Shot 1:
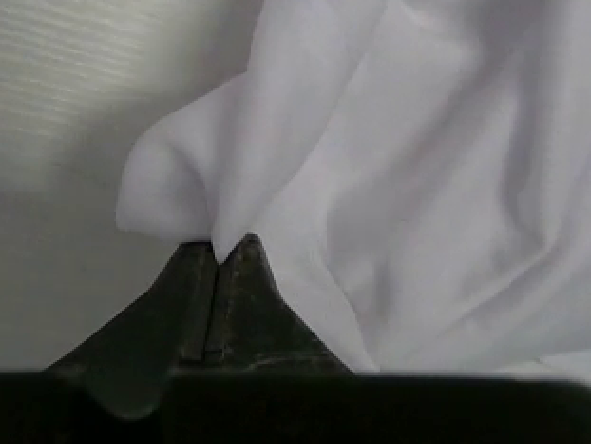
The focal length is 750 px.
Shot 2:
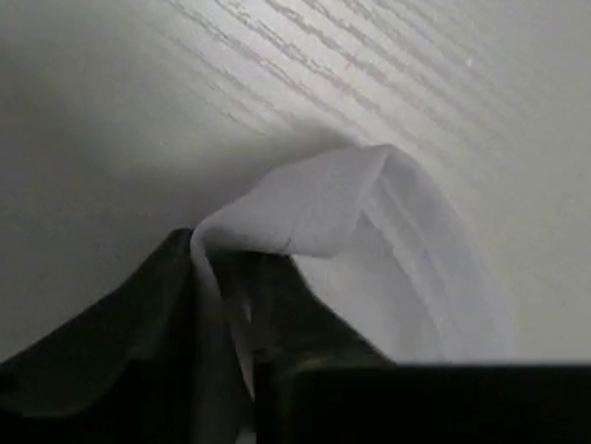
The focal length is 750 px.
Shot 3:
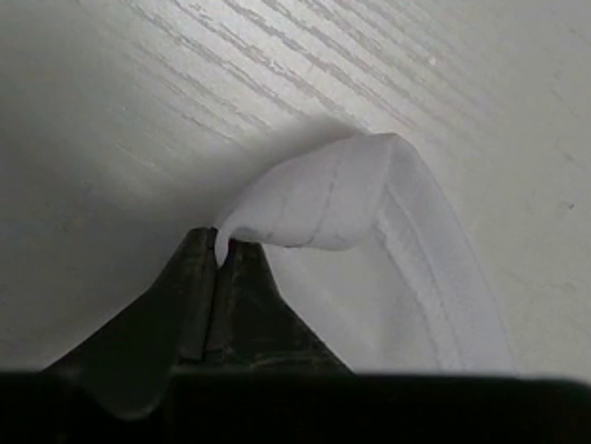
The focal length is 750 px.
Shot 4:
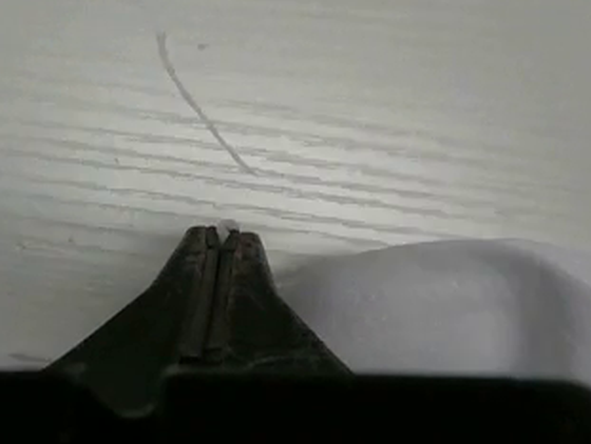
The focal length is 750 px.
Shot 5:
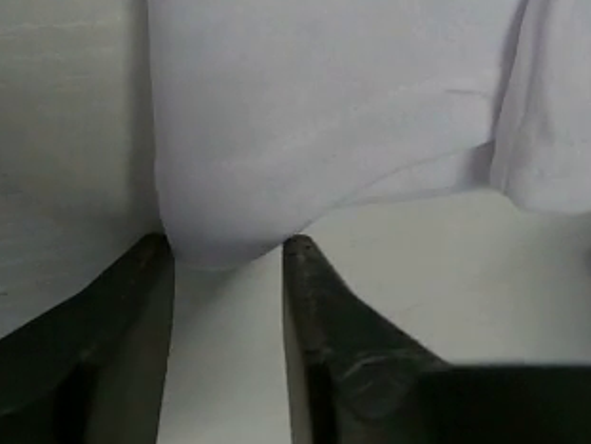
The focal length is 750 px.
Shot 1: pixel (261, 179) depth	14.9cm.
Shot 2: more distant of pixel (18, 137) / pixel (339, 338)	Pixel (18, 137).
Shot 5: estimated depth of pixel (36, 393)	7.0cm.
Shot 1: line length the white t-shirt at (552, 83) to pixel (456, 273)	4.8cm.
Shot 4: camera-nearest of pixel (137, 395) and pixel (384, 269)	Pixel (137, 395).
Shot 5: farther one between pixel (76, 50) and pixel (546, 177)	Pixel (546, 177).
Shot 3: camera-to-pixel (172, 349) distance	8.8cm.
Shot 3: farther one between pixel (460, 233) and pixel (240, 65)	Pixel (460, 233).
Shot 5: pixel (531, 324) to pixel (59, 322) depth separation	14.9cm.
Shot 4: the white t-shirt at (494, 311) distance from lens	18.1cm.
